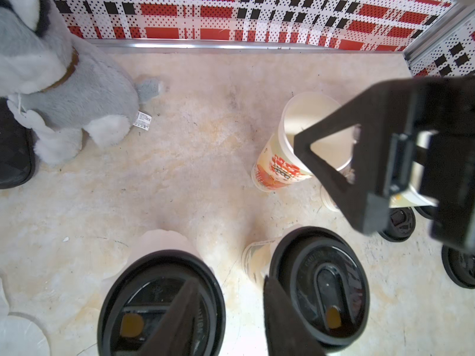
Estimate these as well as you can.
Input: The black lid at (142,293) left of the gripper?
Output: Yes.
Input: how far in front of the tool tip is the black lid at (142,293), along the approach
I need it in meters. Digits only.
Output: 0.025
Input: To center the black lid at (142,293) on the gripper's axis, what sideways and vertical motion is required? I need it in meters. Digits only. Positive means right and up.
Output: -0.059, -0.039
